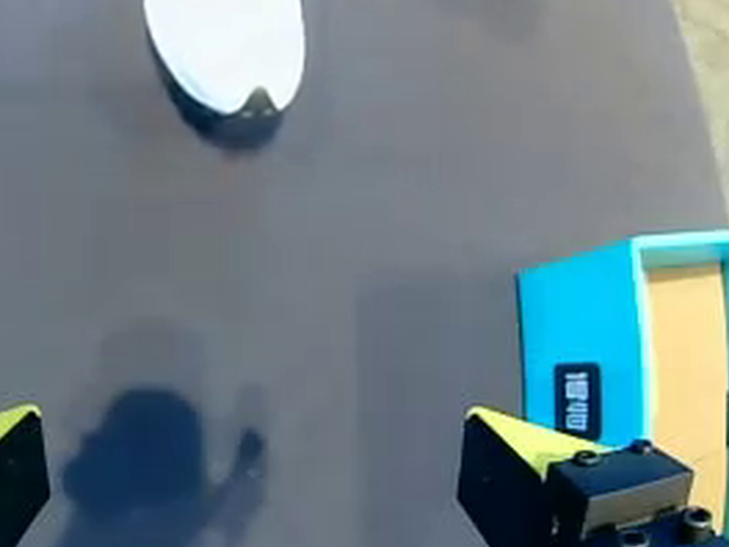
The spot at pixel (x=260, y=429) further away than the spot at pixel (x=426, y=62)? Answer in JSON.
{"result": false}
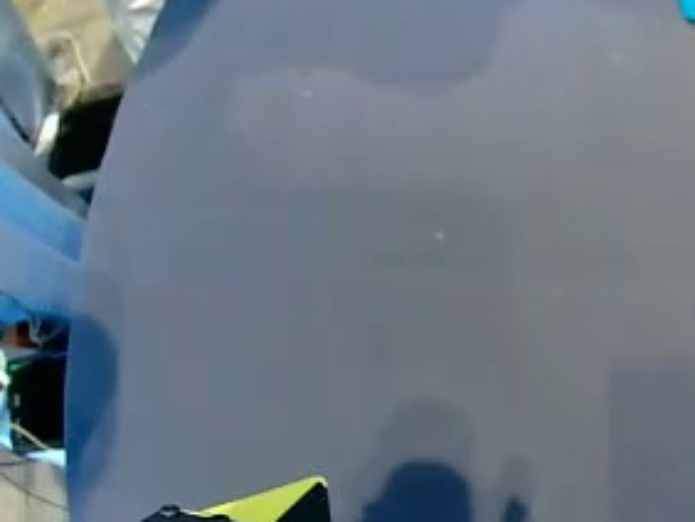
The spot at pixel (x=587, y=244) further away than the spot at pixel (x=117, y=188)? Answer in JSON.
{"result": false}
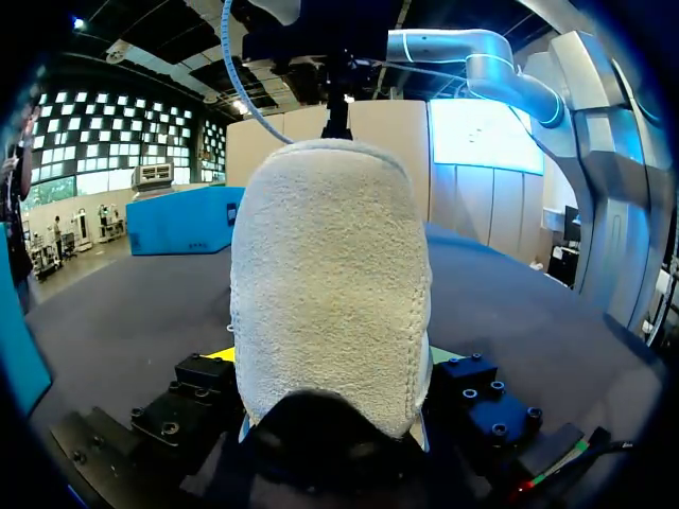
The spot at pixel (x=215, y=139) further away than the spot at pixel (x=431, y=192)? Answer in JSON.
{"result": true}
